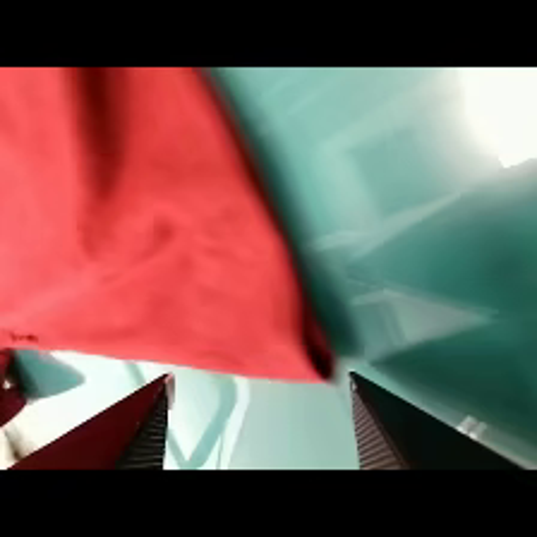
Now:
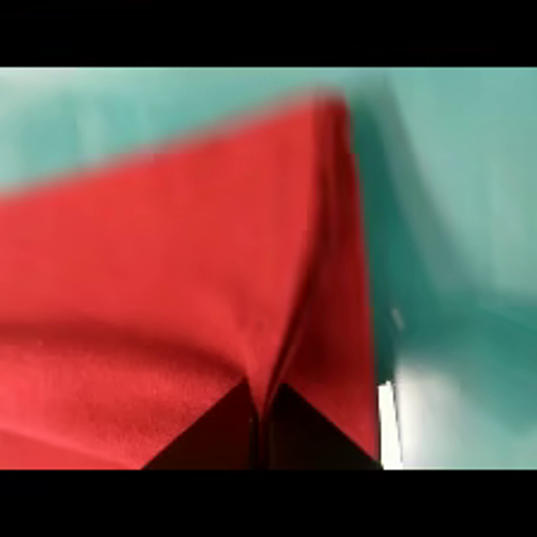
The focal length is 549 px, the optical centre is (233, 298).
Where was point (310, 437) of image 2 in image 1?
on the gripper
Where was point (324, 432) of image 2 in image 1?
on the gripper
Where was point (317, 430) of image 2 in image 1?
on the gripper
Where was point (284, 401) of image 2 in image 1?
on the gripper
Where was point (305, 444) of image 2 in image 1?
on the gripper
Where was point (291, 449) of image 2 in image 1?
on the gripper
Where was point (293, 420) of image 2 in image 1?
on the gripper
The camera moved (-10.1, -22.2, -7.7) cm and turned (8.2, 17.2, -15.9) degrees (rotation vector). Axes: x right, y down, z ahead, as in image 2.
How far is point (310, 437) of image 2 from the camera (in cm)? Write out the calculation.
Same point in image 1: it moves with the camera, so can't triangulate
Depth: about 12.0 cm
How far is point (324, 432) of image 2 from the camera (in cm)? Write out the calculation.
Same point in image 1: it moves with the camera, so can't triangulate
Depth: about 12.3 cm
